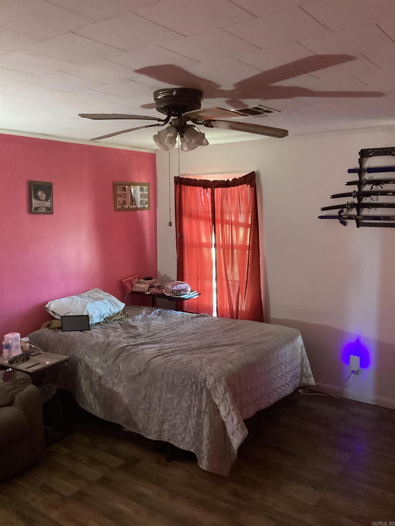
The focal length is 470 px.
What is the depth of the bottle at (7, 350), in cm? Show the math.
Opposite edges: (6, 335), (7, 361)
Real size ≈ 20.7 cm
Size in pixels = √((7 - 6)² + (361 - 335)²) = 26 px
Distance from the camera = focal length · real size / size in pixels = 470 · 20.7 / 26 = 374.2 cm
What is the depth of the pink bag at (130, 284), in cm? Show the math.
Opposite edges: (123, 284), (138, 278)
Real size ≈ 18.0 cm
Size in pixels = √((138 - 123)² + (284 - 278)²) = 16 px
Distance from the camera = focal length · real size / size in pixels = 470 · 18.0 / 16 = 528.8 cm
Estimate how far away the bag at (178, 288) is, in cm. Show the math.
Opposite edges: (164, 288), (190, 289)
Real size ≈ 28.1 cm
Size in pixels = √((190 - 164)² + (289 - 288)²) = 26 px
Distance from the camera = focal length · real size / size in pixels = 470 · 28.1 / 26 = 508.0 cm
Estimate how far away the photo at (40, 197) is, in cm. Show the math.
Opposite edges: (40, 181), (40, 213)
Real size ≈ 29.5 cm
Size in pixels = 213 - 181 = 32 px
Distance from the camera = focal length · real size / size in pixels = 470 · 29.5 / 32 = 433.3 cm
